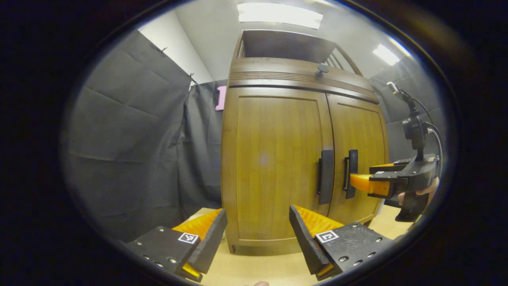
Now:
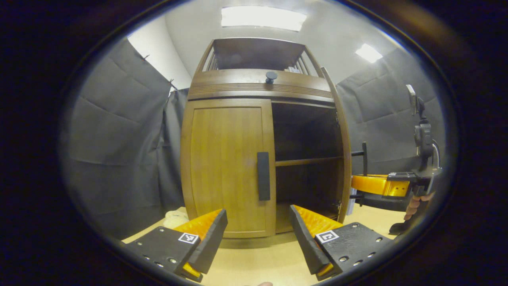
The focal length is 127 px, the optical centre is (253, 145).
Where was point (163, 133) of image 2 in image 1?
[184, 128]
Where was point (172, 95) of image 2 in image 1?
[193, 89]
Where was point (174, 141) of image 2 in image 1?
[196, 133]
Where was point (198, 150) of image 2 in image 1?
[242, 143]
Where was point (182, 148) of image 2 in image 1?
[228, 141]
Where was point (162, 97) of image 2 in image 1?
[182, 91]
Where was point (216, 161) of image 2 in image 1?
[255, 151]
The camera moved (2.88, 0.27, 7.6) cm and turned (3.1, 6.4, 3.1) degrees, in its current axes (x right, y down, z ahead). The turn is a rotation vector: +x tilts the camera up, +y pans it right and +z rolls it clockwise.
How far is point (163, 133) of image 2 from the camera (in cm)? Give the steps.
Same point in image 1: (184, 128)
Lens distortion: too large to triangulate
Depth ≈ 85.0 cm
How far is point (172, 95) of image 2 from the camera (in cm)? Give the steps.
Same point in image 1: (193, 89)
Lens distortion: too large to triangulate
Depth ≈ 98.1 cm
